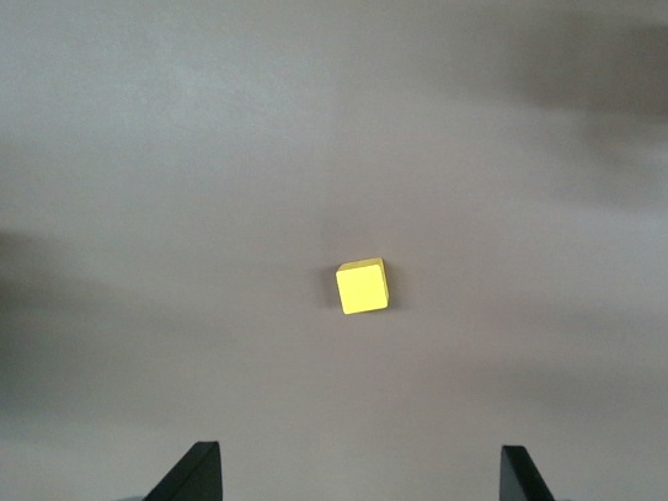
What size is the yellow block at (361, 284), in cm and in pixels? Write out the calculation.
Real size ≈ 5.6 cm
Opposite edges: (358, 261), (366, 310)
Apparent size = √((366 − 358)² + (310 − 261)²) = 50 px
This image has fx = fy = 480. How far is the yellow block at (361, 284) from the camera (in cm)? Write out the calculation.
Distance = focal length × real size ÷ apparent size = 480 × 5.6 ÷ 50 = 53.8 cm
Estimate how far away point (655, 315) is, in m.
0.574
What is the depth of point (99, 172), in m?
0.543
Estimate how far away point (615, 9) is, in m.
0.499
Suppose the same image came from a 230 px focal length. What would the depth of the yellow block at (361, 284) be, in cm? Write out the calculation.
Distance = focal length × real size ÷ apparent size = 230 × 5.6 ÷ 50 = 25.8 cm
